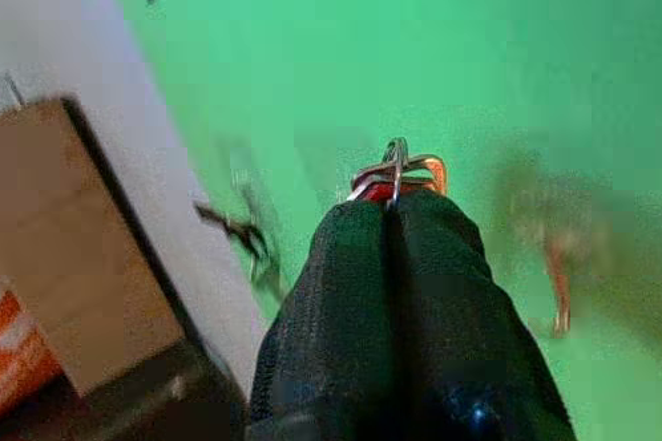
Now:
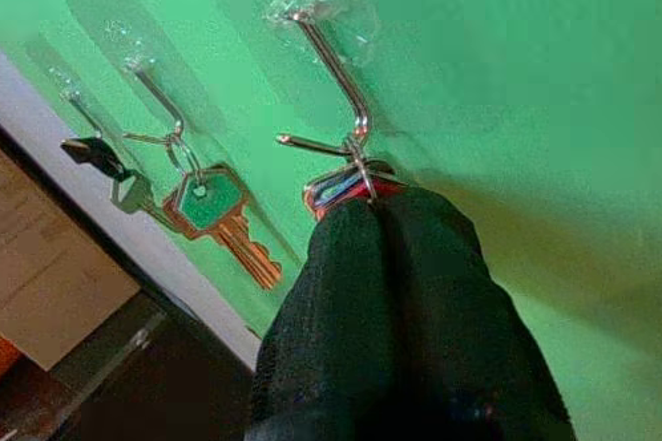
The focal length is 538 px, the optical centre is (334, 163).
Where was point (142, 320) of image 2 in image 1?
[181, 370]
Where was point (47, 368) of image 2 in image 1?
[82, 394]
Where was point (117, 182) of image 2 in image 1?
[254, 260]
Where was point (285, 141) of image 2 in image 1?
hidden
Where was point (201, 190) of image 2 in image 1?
hidden
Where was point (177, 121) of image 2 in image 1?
hidden
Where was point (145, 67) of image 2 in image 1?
hidden
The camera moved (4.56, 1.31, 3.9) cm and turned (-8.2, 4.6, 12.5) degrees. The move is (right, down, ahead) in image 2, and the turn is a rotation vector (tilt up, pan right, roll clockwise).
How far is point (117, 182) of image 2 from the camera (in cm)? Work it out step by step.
Same point in image 1: (254, 260)
Lens distortion: small
Corrected for the turn = (254, 260) rotated by (8.2, -4.6, -12.5) degrees = (226, 203)
Disparity in x = 226 - 117 = 109 px
Pixels from centre = 226 - 334 = -108 px
Depth = (focal length × move right - pixels from centre × move ahead) / disparity = (538 × 4.56 - (-108) × 3.9) / 109 = (2453.28 - (-421.2)) / 109 = 2874.48 / 109 = 26.4 cm
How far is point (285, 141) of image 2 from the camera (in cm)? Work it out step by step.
Same point in image 1: hidden, so can't triangulate
Depth ≈ 11.1 cm
